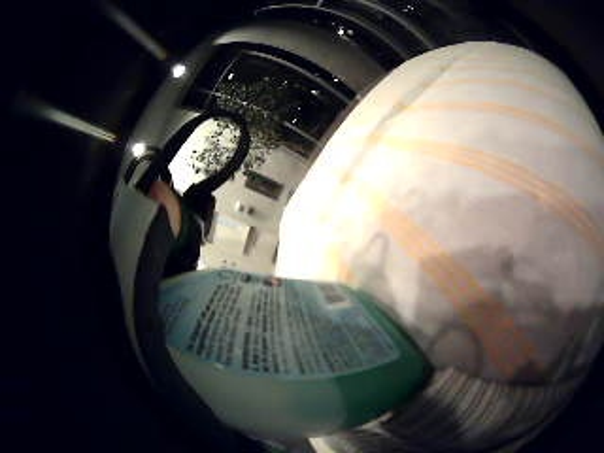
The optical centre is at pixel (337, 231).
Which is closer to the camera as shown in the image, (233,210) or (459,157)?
(459,157)

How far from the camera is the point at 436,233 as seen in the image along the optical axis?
0.223 ft

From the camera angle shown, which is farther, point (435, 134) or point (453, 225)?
point (435, 134)

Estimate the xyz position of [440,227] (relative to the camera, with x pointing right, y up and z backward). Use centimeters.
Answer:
(5.6, 0.2, -6.7)

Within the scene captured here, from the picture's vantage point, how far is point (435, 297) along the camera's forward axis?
0.187 feet

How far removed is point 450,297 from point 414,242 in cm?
3.7

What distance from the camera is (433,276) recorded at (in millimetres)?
62

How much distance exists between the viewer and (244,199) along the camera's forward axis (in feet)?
5.732

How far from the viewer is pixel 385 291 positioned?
83 millimetres

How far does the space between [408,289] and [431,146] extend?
102 mm

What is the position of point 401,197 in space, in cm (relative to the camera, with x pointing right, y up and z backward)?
(4.6, 2.5, -9.8)

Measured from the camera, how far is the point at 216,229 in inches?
64.15

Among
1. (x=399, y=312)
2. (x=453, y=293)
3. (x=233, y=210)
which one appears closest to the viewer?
(x=453, y=293)

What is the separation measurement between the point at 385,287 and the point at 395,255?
21 millimetres

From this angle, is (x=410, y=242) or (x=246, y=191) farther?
(x=246, y=191)

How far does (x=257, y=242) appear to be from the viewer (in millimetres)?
1869

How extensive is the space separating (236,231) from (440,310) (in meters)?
2.247

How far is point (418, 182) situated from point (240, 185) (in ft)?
7.379

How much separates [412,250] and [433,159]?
0.066m

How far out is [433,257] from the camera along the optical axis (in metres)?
0.065

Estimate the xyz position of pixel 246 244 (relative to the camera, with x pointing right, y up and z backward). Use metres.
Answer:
(-1.297, -0.182, -1.804)

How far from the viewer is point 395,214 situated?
0.320 ft

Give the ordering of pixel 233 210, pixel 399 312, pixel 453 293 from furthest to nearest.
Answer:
pixel 233 210
pixel 399 312
pixel 453 293
